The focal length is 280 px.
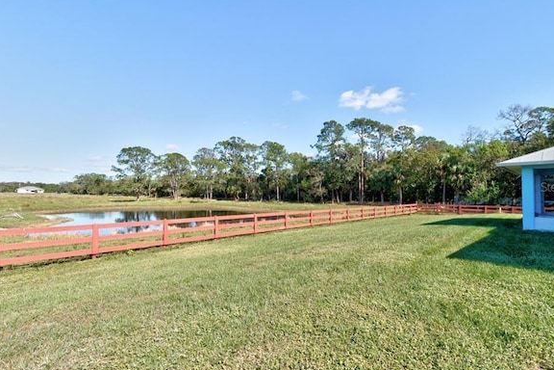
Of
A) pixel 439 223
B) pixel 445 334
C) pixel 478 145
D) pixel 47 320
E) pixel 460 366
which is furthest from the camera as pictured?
pixel 478 145

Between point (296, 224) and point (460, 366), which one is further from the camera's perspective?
point (296, 224)

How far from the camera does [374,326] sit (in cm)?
299

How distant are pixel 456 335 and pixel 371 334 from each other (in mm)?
837

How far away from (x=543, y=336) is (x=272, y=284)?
320 cm

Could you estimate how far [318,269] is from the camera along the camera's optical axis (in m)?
5.10

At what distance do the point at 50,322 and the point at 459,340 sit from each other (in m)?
4.49

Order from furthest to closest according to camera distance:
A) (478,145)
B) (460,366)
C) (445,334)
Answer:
(478,145) → (445,334) → (460,366)

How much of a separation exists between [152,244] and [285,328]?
240 inches

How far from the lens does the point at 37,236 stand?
12056 mm

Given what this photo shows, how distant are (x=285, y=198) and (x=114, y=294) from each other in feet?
156

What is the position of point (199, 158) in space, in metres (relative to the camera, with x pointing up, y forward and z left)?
(5.16, 55.84, 14.93)

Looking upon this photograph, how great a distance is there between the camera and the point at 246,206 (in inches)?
1524

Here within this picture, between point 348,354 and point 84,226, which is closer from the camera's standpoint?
point 348,354

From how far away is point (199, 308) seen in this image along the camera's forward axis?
143 inches

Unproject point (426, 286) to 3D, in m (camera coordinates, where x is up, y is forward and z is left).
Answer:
(-1.46, 3.98, -2.16)

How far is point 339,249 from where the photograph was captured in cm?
671

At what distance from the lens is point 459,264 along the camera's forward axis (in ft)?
16.4

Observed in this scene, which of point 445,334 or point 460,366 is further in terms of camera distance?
point 445,334

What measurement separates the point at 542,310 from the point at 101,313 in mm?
5308

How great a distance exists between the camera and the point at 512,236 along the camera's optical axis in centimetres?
753

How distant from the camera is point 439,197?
3128 cm

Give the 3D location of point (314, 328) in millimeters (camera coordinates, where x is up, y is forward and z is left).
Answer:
(-1535, 3023, -413)
